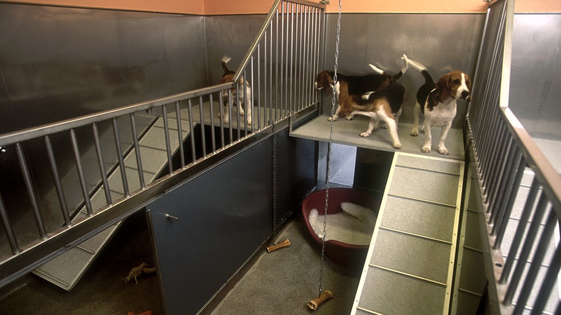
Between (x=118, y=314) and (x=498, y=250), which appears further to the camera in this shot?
(x=118, y=314)

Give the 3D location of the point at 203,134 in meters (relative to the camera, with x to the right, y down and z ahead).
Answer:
(-0.39, -0.12, 1.67)

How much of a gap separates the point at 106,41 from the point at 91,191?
1.13 meters

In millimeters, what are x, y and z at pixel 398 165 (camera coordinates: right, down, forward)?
(777, 50, 2143)

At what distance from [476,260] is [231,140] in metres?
1.37

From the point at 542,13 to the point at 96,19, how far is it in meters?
3.09

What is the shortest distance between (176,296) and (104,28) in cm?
195

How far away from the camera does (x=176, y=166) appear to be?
2.83 metres

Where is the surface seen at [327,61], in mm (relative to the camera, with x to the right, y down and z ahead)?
(439, -890, 3012)

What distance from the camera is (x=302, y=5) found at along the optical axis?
2471mm

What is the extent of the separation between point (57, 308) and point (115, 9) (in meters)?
2.13

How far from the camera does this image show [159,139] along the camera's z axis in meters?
2.64

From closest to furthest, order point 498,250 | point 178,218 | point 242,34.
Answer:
point 498,250
point 178,218
point 242,34

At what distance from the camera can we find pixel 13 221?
6.91 feet

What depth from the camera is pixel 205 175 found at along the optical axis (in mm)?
1757

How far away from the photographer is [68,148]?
7.61 feet

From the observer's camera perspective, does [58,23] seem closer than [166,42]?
Yes

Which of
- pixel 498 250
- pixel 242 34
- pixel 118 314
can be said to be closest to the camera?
pixel 498 250

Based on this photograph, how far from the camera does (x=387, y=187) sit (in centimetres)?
206

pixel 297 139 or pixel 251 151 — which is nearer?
pixel 251 151

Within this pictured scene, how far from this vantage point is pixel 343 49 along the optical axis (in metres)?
2.92

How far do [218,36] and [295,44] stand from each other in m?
1.21

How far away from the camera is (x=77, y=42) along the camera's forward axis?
222cm
